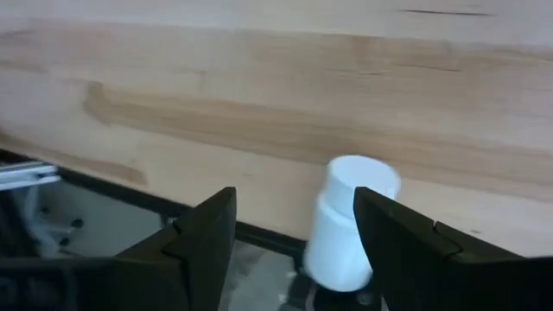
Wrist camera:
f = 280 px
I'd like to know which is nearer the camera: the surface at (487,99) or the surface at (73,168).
surface at (487,99)
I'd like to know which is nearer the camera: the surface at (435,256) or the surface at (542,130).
surface at (435,256)
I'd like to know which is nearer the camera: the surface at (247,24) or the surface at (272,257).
surface at (247,24)
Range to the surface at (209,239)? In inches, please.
2.9
